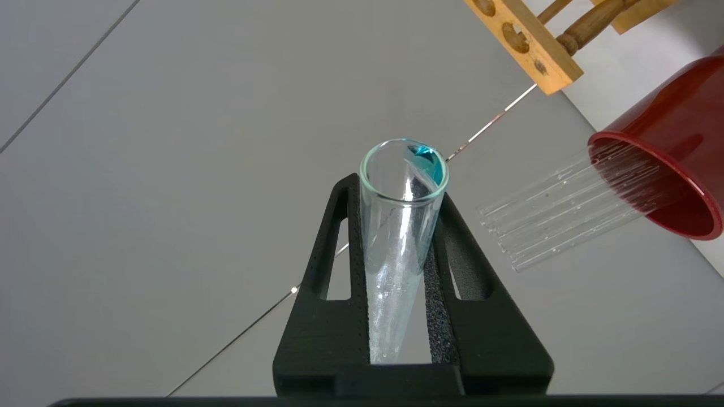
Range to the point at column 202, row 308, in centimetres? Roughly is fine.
50 cm

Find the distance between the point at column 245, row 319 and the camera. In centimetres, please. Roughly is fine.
49 cm

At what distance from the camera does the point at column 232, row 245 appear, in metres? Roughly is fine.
0.48 m

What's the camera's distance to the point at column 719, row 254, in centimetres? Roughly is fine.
38 cm

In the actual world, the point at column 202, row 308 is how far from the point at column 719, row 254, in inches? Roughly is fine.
24 in

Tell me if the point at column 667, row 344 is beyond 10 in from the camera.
Yes

